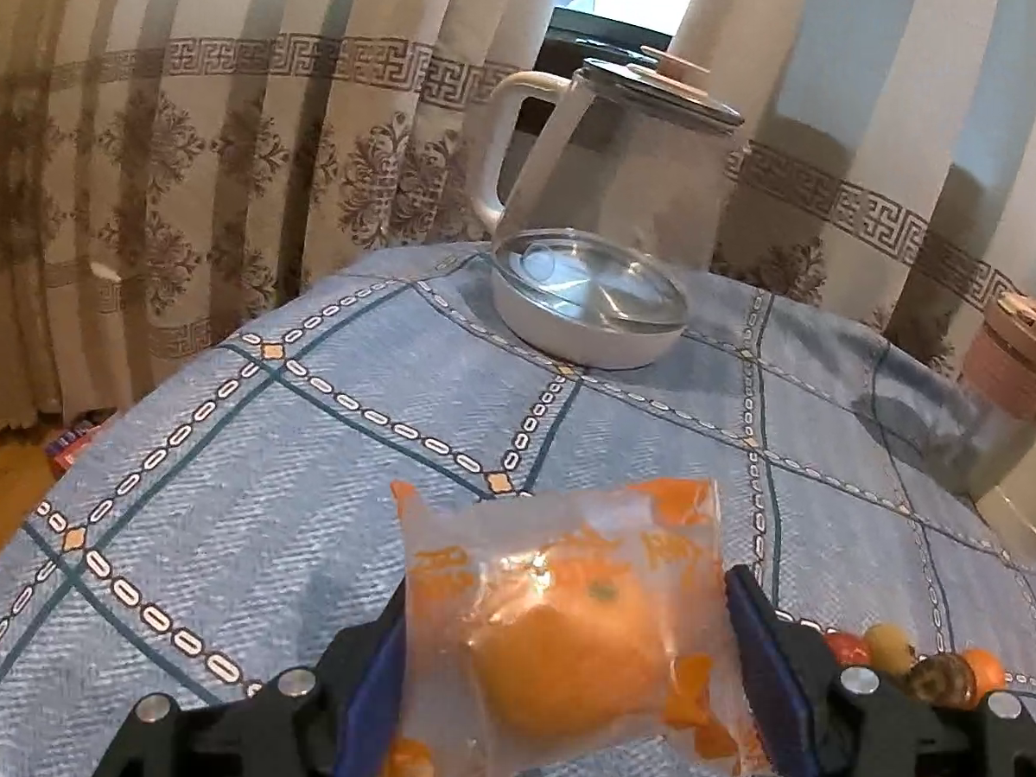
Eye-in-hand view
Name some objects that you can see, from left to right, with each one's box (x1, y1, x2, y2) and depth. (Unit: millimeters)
glass kettle: [468, 48, 743, 369]; 364 mm
orange fruit: [470, 558, 669, 742]; 84 mm
red fruit: [824, 631, 871, 666]; 189 mm
orange fruit: [959, 647, 1007, 706]; 179 mm

